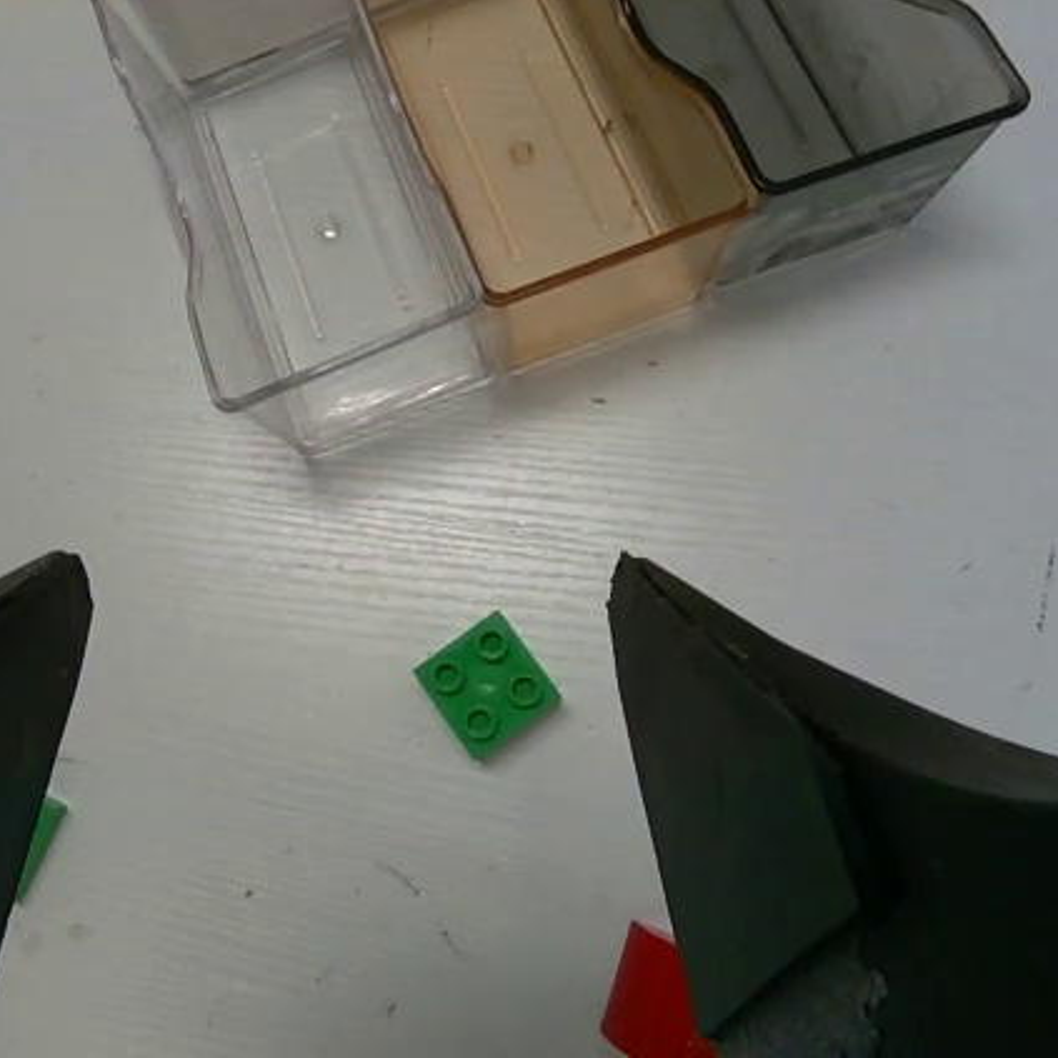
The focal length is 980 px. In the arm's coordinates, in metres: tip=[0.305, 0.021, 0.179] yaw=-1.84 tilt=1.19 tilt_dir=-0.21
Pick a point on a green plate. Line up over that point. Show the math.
Green plate: at (486, 686)
Where the gripper would land: (440, 677)
Offset right in the picture: about 0.013 m
Offset up in the picture: about -0.003 m
Picture right, in the arm's axes = (cos(yaw), sin(yaw)) = (cos(-1.84), sin(-1.84)) = (-0.266, -0.964)
Picture up, in the arm's axes = (-sin(yaw), cos(yaw)) = (0.964, -0.266)
Move = offset right * picture right + offset up * picture up = 0.013 * (-0.266, -0.964) + (-0.003) * (0.964, -0.266) = (-0.006, -0.012) m
New position = tip + move = (0.305, 0.021) + (-0.006, -0.012) = (0.299, 0.009) m
Distance to move = sqrt((-0.006)^2 + (-0.012)^2) = 0.013 m
Lined up before moving (within 0.02 m)? 0.013 < 0.02, so yes
